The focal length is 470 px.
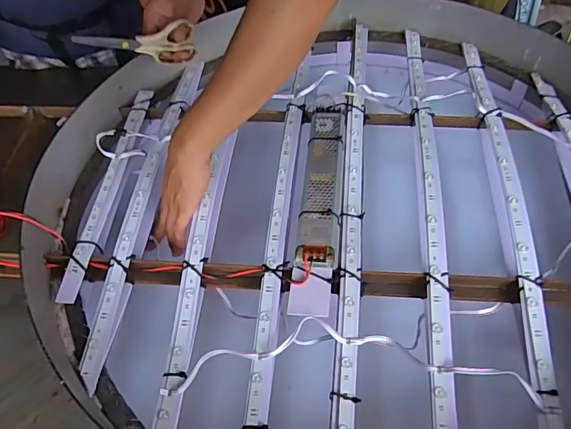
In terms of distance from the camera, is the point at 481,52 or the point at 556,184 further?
the point at 481,52

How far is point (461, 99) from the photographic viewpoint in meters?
0.800

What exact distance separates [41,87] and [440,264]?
3.426ft

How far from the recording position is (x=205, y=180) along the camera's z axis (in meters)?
0.653

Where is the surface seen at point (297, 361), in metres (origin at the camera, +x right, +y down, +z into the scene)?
(0.016, 0.202, 0.626)

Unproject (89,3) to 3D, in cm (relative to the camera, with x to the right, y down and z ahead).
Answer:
(-39.2, -41.9, 101.2)

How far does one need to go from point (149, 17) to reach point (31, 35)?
1.373 ft

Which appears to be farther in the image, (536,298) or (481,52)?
(481,52)

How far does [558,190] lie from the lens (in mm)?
742

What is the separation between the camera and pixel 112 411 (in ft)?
1.778

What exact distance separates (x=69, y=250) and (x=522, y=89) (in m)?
0.864

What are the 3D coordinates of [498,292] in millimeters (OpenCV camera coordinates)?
(279, 103, 593)

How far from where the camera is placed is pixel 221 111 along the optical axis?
60.2cm

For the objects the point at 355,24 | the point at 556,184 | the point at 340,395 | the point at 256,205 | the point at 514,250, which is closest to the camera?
the point at 340,395

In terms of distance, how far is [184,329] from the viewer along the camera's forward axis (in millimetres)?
588

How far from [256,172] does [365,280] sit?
0.368 m

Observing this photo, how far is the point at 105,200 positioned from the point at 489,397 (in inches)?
24.20

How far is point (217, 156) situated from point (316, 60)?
1.502 ft

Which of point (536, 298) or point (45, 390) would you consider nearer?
point (536, 298)

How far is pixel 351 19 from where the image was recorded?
99.6 cm

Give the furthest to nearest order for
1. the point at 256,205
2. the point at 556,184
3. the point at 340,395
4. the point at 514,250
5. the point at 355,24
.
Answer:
the point at 355,24 → the point at 256,205 → the point at 556,184 → the point at 514,250 → the point at 340,395

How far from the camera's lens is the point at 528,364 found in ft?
1.739

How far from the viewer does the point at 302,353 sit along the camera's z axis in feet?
2.067
